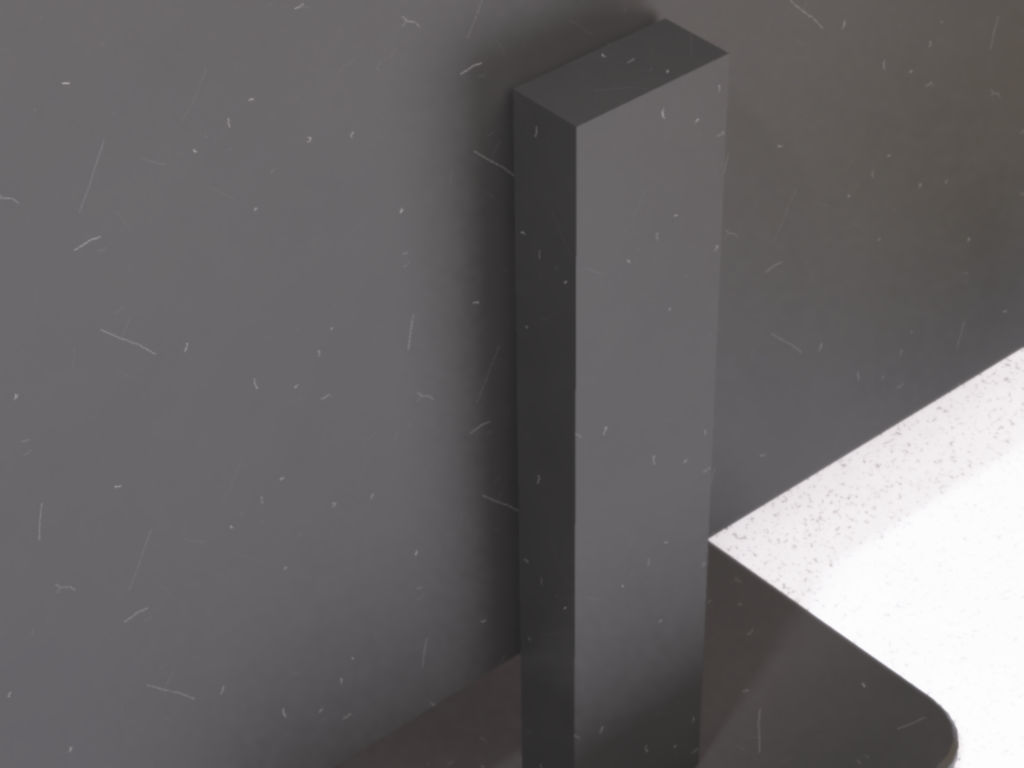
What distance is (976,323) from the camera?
93.5cm

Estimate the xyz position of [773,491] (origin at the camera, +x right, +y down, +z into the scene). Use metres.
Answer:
(0.086, 0.035, 0.898)

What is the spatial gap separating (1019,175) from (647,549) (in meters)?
0.199

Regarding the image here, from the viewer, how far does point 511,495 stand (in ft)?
2.633

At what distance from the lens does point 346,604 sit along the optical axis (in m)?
0.774

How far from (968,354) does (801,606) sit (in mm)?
105

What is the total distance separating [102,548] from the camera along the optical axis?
2.283 ft

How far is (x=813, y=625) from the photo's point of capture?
94.8cm

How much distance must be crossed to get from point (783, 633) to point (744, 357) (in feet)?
0.444

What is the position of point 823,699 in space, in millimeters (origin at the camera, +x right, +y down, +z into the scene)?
(105, 106, 919)

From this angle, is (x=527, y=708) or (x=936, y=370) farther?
(x=936, y=370)

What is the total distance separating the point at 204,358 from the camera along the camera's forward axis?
688 millimetres

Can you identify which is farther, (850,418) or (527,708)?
(850,418)

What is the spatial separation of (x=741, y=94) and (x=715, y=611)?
234 millimetres

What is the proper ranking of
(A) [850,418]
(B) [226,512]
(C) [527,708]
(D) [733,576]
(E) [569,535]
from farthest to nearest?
1. (D) [733,576]
2. (A) [850,418]
3. (C) [527,708]
4. (E) [569,535]
5. (B) [226,512]

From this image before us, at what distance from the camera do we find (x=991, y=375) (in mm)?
1075

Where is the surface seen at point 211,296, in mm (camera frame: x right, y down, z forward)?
(-75, -22, 680)

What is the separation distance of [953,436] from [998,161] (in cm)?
17.6

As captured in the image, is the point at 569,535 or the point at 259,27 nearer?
the point at 259,27

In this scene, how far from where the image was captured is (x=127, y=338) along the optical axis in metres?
0.667

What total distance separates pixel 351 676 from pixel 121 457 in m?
0.136

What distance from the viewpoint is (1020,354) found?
1086 millimetres

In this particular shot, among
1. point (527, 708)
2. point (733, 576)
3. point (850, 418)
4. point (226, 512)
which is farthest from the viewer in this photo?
point (733, 576)
